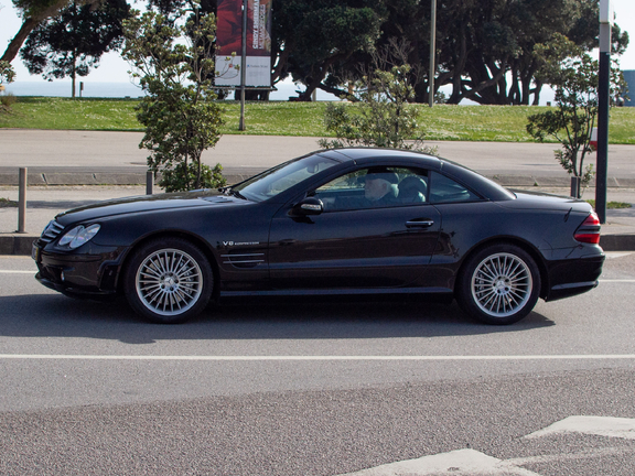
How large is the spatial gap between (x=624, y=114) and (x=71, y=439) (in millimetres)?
42632

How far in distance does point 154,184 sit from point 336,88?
141ft

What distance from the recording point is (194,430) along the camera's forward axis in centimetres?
430

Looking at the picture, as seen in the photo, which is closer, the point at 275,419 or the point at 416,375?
the point at 275,419

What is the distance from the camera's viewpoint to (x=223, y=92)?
22142 millimetres

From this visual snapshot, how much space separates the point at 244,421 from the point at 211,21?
8542mm

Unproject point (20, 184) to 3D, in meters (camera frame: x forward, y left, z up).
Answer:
(10.10, 3.74, 0.67)

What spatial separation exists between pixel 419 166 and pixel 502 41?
156 ft

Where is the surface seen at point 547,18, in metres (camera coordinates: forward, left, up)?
(53.62, -15.33, 14.66)

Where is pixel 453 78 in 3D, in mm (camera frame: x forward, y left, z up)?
(56710, -9608, 11242)

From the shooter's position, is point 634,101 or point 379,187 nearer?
point 379,187

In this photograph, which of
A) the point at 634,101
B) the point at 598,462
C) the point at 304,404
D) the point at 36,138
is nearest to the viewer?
the point at 598,462

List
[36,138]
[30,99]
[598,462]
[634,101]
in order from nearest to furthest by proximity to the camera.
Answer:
[598,462]
[36,138]
[30,99]
[634,101]

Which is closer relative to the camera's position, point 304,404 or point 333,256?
point 304,404

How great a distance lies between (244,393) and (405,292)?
2.32 metres

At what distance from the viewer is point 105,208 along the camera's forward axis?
270 inches

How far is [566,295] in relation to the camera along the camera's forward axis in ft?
23.3

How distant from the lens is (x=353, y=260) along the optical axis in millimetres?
6717

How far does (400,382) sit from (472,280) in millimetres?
1916

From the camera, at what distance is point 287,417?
4538 mm

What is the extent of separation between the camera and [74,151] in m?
22.0

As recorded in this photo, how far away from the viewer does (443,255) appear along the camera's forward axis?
685 centimetres

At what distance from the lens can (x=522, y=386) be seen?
5.23 m
